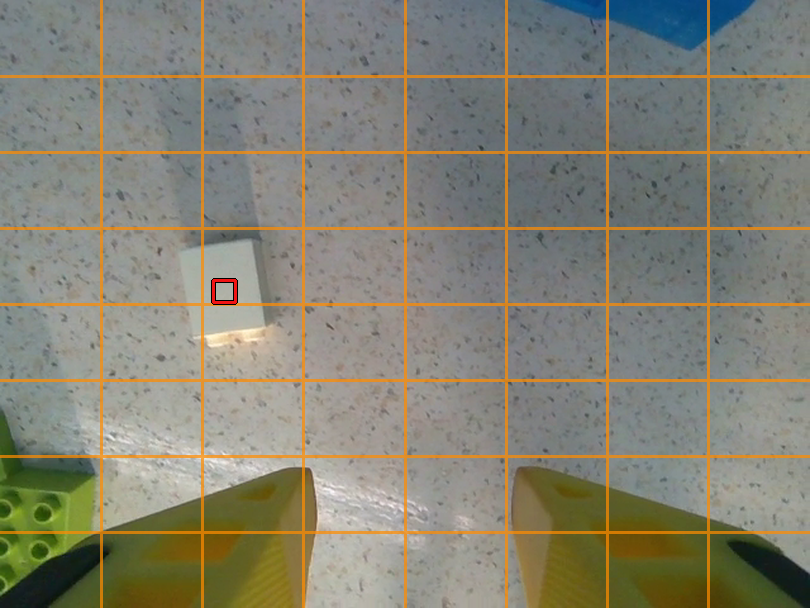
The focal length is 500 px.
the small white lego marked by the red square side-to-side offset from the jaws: Left 0.079 m.
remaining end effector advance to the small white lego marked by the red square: 0.121 m.
